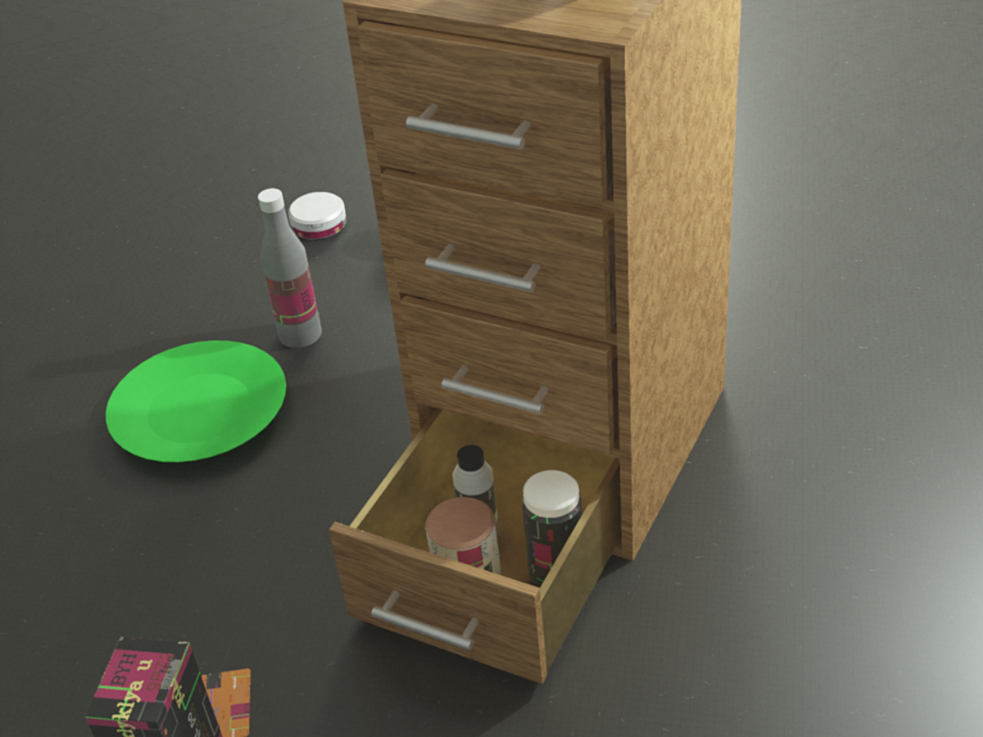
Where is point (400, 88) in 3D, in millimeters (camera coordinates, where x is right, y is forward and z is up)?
(-84, 1254, 257)

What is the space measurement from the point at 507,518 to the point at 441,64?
1.926 ft

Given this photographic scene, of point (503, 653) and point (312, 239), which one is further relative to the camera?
point (312, 239)

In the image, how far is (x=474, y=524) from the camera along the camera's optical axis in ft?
4.725

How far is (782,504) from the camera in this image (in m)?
1.598

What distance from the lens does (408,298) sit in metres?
1.439

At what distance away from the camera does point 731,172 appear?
1537mm

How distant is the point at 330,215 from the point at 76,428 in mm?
509

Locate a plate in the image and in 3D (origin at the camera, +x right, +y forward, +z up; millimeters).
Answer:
(196,400), at (-391, 1813, -43)

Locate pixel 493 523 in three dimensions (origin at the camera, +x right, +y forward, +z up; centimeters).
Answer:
(0.2, 144.3, -16.4)

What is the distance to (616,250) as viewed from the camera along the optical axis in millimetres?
1275

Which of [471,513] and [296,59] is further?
[296,59]

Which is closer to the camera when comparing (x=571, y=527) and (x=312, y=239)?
(x=571, y=527)

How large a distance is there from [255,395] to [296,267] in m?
0.178

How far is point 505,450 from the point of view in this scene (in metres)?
1.679

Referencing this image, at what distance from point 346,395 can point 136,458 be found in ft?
0.915

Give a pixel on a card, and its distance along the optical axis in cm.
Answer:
[230, 700], 144.7 cm

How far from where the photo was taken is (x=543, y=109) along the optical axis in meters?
1.196

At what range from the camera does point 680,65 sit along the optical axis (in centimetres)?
127.9
